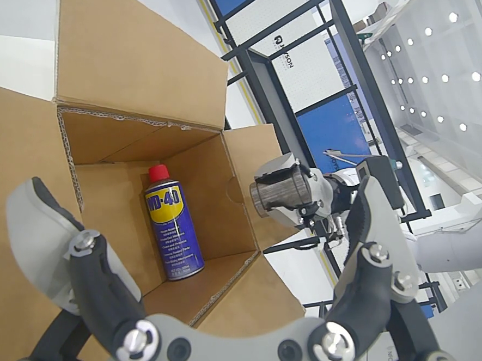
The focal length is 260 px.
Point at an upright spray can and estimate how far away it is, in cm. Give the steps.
Location: (172, 230)
Opposite edges: (152, 227), (190, 216)
Apparent size = √((190 - 152)² + (227 - 216)²) = 40 px
True size ≈ 6.6 cm
Depth = focal length × true size / apparent size = 260 × 6.6 / 40 = 42.9 cm
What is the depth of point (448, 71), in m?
4.700
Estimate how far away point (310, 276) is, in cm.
278.8
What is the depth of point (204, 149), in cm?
48.4
